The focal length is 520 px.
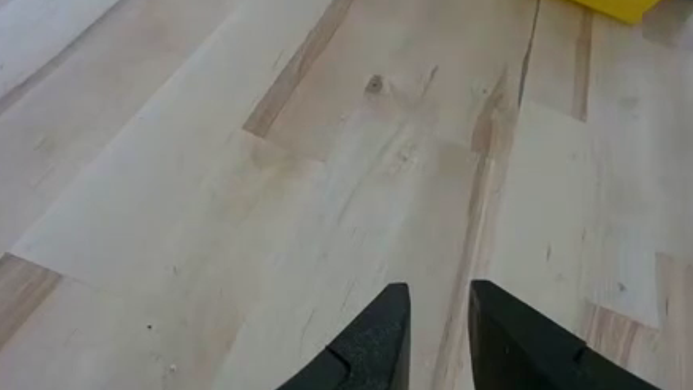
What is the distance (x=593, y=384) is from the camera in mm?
60

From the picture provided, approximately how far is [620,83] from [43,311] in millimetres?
353

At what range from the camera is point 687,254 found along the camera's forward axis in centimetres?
25.8

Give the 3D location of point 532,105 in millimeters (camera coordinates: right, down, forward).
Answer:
(113, -55, 306)

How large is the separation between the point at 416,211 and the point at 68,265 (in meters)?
0.142

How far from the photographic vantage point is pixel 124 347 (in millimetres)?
181

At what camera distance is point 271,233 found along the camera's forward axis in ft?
0.716

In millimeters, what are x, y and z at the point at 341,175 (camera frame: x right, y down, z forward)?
(-2, -9, 244)

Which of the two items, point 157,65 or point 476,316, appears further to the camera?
point 157,65

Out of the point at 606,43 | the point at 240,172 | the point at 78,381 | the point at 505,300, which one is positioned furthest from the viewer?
the point at 606,43

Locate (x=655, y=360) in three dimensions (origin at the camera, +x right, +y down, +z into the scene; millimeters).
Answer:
(139, 75, 216)

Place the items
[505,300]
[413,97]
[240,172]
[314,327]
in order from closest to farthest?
1. [505,300]
2. [314,327]
3. [240,172]
4. [413,97]

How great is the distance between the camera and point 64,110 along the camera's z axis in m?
0.236

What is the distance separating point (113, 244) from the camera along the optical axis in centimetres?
20.3

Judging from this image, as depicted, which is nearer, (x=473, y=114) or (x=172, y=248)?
(x=172, y=248)

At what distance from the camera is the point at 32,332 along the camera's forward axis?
0.179m

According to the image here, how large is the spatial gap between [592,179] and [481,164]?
68 mm

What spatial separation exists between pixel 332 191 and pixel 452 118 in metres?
0.090

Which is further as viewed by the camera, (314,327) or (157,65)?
(157,65)

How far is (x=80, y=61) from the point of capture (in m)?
0.255

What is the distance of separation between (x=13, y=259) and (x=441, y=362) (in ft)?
0.531

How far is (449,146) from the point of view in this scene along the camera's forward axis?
0.270 m

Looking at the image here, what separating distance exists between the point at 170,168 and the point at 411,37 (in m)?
0.172
